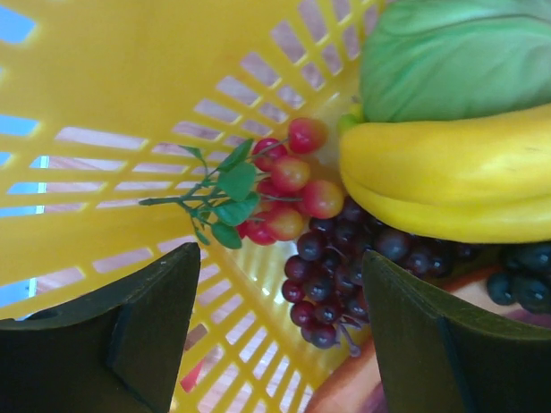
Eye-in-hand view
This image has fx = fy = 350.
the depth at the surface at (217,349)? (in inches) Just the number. 8.2
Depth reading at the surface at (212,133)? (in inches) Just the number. 7.5
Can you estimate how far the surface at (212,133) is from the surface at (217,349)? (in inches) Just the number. 5.0
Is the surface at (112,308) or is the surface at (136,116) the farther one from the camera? surface at (136,116)
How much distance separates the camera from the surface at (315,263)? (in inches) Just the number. 8.8
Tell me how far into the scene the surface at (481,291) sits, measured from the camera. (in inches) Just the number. 7.9
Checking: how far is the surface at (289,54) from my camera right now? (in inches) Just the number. 6.7
